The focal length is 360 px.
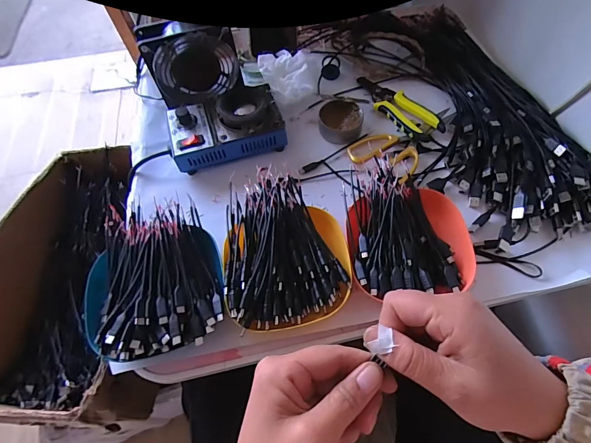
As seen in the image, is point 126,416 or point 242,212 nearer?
point 242,212

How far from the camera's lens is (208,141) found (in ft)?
1.582

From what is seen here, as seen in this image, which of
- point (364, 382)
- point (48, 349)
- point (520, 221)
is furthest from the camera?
point (48, 349)

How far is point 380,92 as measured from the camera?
54.7 centimetres

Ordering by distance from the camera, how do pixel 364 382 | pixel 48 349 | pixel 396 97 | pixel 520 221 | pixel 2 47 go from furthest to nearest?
1. pixel 2 47
2. pixel 48 349
3. pixel 396 97
4. pixel 520 221
5. pixel 364 382

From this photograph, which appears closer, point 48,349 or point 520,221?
point 520,221

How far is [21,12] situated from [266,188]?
1934 mm

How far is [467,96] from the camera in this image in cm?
51.1

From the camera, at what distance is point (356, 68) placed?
57.4 centimetres

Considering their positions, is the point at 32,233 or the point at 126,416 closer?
the point at 126,416

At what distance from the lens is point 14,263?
67.4 centimetres

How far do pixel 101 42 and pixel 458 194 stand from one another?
168.6 cm

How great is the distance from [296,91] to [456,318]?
41.7 centimetres

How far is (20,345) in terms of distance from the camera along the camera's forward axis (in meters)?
0.665

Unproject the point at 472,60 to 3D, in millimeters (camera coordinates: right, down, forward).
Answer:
(282, -257, 550)

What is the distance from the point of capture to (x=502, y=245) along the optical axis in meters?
0.390

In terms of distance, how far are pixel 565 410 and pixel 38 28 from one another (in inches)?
84.06

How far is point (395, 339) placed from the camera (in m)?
0.217

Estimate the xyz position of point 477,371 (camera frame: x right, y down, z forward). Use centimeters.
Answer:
(10.4, 8.6, 19.6)

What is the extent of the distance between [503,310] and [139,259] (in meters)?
0.681

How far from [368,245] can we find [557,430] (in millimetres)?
236

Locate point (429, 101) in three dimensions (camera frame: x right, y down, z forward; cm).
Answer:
(21.2, -19.0, 55.1)

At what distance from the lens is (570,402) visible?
193mm
